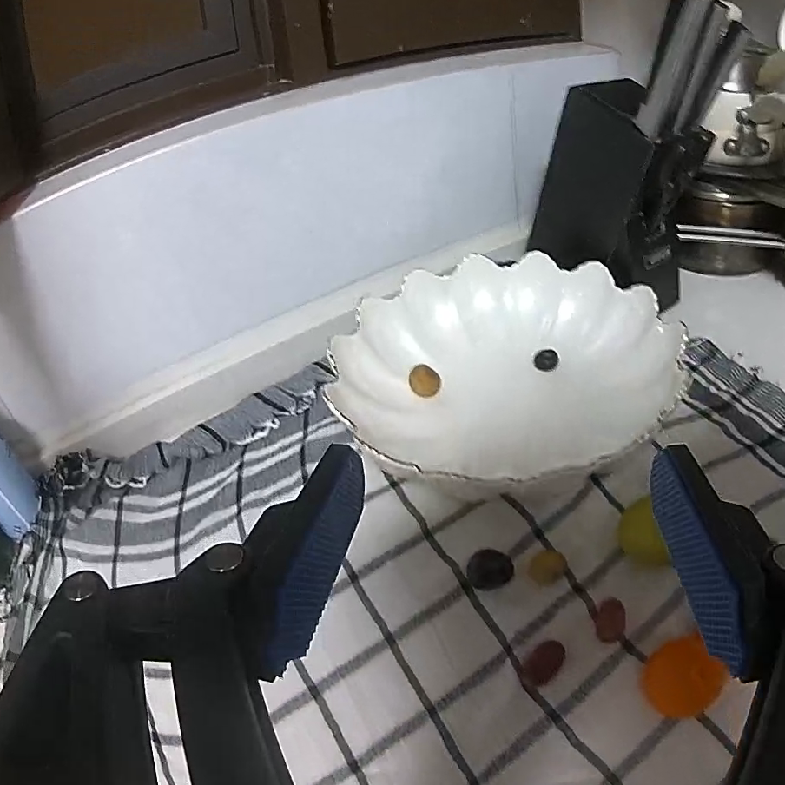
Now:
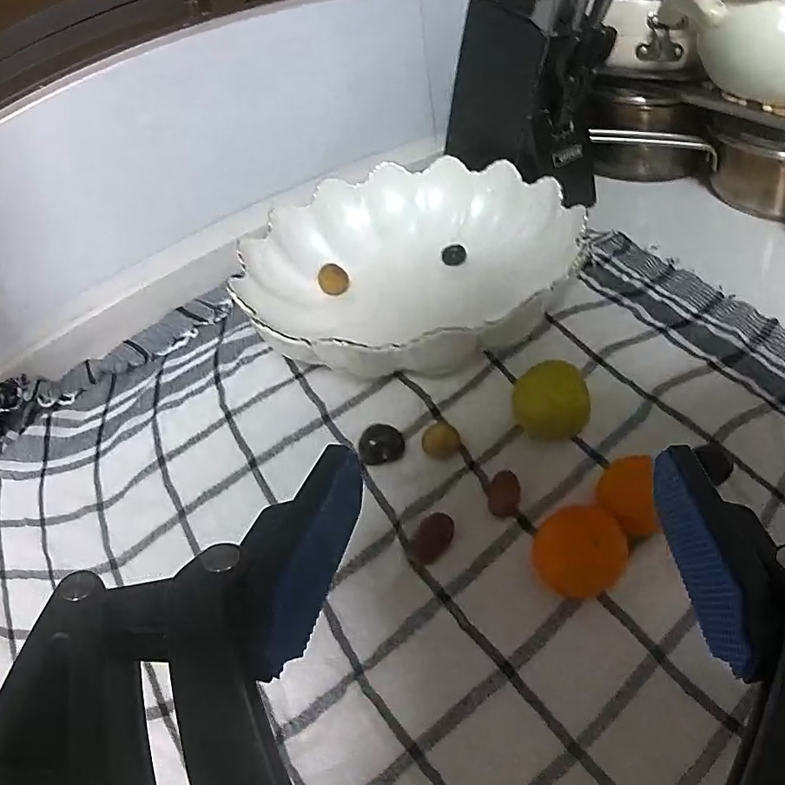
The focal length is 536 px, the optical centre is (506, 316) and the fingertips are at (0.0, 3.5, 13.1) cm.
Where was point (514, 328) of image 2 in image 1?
[625, 460]
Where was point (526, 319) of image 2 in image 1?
[638, 451]
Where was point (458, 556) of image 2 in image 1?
[567, 677]
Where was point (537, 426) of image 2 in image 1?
[640, 552]
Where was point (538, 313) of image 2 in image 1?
[648, 443]
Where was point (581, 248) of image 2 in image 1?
[684, 375]
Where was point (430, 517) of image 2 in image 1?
[542, 644]
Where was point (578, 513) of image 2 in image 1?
[682, 646]
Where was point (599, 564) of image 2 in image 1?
[700, 689]
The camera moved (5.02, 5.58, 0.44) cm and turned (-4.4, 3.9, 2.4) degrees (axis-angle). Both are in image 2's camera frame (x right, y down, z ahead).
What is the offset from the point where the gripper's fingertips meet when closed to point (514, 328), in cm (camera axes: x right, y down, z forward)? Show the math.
Same point in image 1: (625, 460)
Lens distortion: small
Corrected for the turn = (625, 460) rotated by (4.4, -3.9, -2.4) degrees = (590, 411)
Parallax in y = 411 - 328 = 83 px
Pixels from centre = 411 - 316 = 95 px
Depth = (focal length × move down - pixels from centre × move ahead) / parallax = (536 × 5.58 - 95 × 0.44) / 83 = (2990.88 - 41.8) / 83 = 2949.08 / 83 = 35.5 cm
Right of the camera = (x - centre x) × depth / focal length = (514 - 506) × 35.5 / 536 = 0.5 cm
Down from the camera = (y - centre y) × depth / focal length = (328 - 316) × 35.5 / 536 = 0.8 cm
From the fingertips = (right, down, depth) - fingertips = (0.5, 0.8, 35.5) - (0.0, 3.5, 13.1) = (0.5, -2.7, 22.4) cm
Between the fingers? no
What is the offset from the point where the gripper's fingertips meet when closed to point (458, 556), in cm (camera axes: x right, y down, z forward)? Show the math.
Same point in image 1: (567, 677)
Lens distortion: too large to triangulate
Depth ≈ 26.4 cm
Right of the camera ≈ -2.5 cm
Down from the camera ≈ 12.7 cm
From the fingertips = (right, down, depth) - fingertips = (-2.5, 12.7, 26.4) - (0.0, 3.5, 13.1) = (-2.5, 9.2, 13.3) cm
Between the fingers? no
